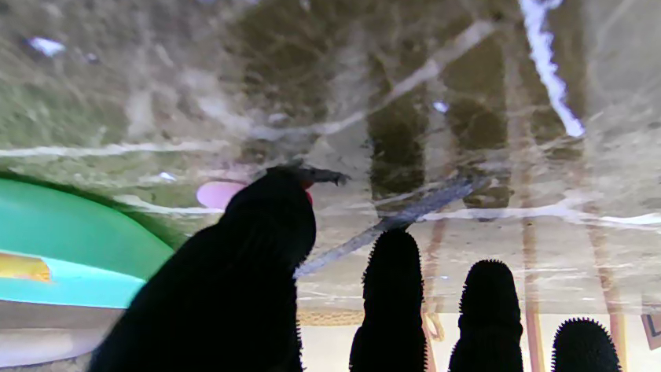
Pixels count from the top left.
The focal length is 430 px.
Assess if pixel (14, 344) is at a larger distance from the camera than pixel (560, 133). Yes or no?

yes

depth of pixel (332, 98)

about 0.085 metres

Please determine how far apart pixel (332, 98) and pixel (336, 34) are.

about 0.017 metres

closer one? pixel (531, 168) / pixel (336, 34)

pixel (336, 34)

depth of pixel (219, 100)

about 0.088 metres

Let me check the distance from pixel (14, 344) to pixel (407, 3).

about 0.598 metres

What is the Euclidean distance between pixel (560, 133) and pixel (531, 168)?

about 0.017 metres

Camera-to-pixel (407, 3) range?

about 0.063 metres

